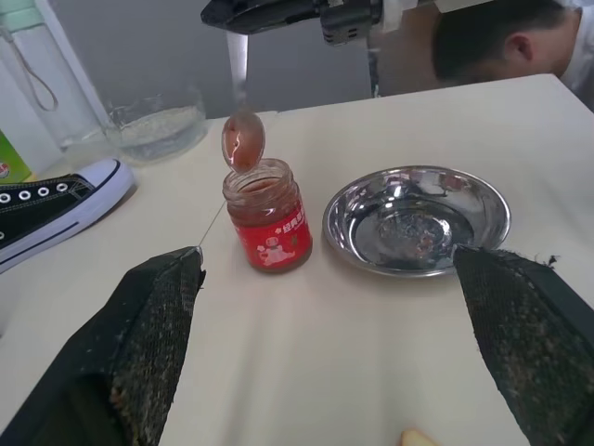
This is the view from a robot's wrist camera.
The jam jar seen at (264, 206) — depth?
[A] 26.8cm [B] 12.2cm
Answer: A
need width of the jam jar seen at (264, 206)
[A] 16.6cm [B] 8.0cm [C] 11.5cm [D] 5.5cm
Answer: D
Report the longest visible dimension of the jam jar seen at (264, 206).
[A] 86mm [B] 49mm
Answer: A
